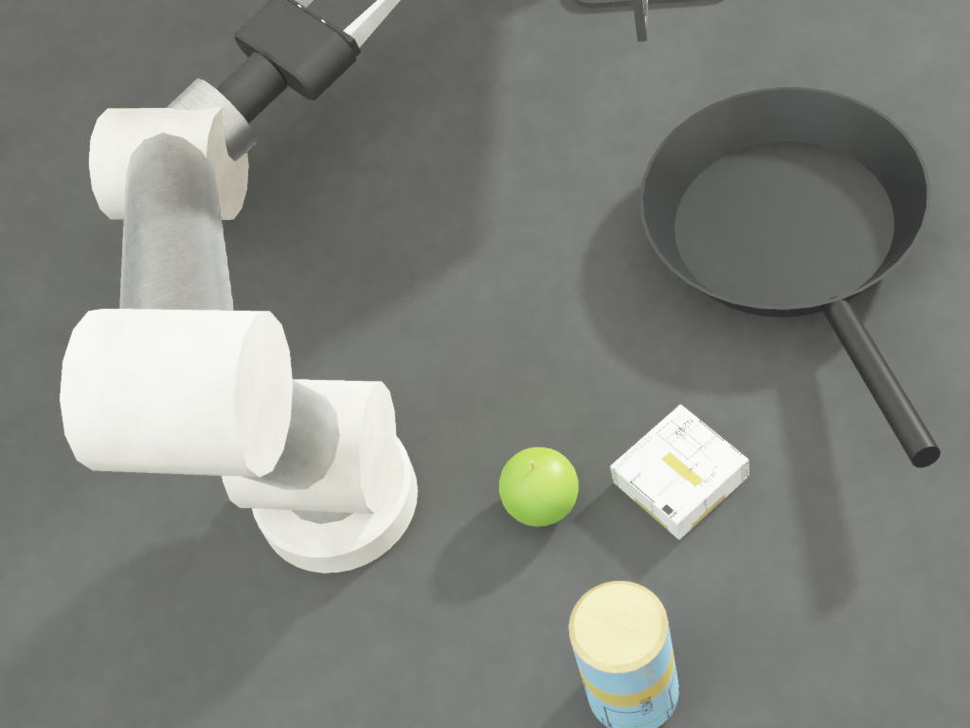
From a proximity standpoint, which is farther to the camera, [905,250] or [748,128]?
[748,128]

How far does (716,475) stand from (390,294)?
1.150ft

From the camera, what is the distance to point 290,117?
4.945ft

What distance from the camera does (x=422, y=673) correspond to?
45.72 inches

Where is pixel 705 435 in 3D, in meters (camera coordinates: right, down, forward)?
(0.171, 0.056, 1.203)

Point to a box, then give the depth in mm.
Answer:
(680, 471), 1189 mm

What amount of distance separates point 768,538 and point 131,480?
1.739ft

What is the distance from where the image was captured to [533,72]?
1.49 metres

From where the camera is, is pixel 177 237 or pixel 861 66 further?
pixel 861 66

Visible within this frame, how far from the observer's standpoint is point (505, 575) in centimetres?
119.5

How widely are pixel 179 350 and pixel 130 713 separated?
409mm

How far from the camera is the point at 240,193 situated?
54.72 inches

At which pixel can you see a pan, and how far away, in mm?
(794, 217), 1333 mm

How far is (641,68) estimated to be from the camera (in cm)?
146.5

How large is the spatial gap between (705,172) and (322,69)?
0.35 m

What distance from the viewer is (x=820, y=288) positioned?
1.29 meters

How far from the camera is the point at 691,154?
136.8 cm

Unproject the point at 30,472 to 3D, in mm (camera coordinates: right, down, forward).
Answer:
(-389, 93, 1324)

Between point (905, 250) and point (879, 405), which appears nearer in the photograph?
point (879, 405)
